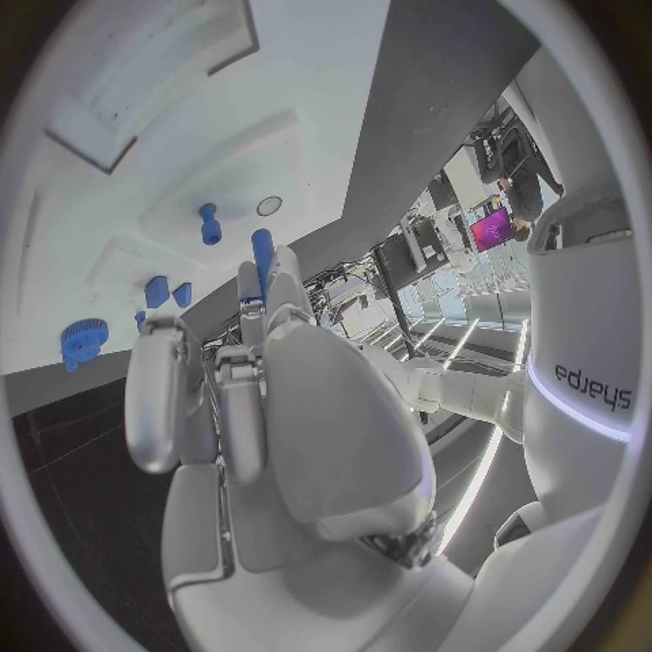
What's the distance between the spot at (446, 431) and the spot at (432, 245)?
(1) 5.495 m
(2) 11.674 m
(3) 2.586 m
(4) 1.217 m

3

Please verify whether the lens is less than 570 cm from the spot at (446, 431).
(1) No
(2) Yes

2

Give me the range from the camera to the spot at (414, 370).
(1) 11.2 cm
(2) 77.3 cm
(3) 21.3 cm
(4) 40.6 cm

4

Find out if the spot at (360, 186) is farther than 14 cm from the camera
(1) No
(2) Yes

2

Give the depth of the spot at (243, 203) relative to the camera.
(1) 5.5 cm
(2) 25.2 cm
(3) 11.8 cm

3

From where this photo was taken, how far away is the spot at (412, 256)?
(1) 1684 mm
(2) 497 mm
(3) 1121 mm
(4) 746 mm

3

